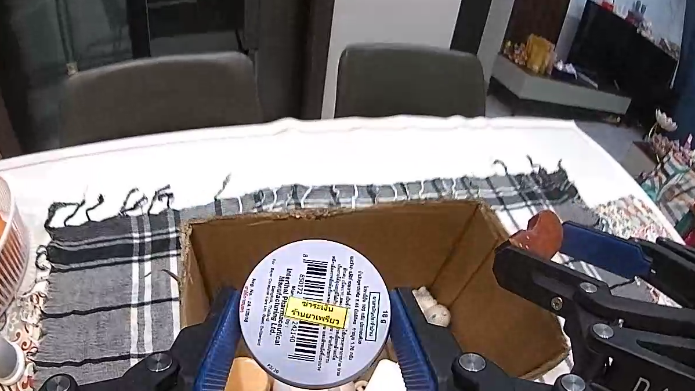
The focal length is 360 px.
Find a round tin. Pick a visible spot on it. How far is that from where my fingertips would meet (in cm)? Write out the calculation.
Where the fingertips would meet: at (313, 297), depth ≈ 13.1 cm
Round tin: at (315, 312), depth ≈ 10.8 cm
Ahead = object depth − fingertip depth = 10.8 − 13.1 = -2.3 cm
Right of the fingertips ≈ 0.1 cm
Down from the fingertips ≈ -0.1 cm
Straight-line distance = √(ahead² + right² + down²) = √((-2.3)² + 0.1² + (-0.1)²) = 2.3 cm
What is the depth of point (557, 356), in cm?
17.8
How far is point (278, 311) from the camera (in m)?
0.11
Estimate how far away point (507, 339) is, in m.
0.24
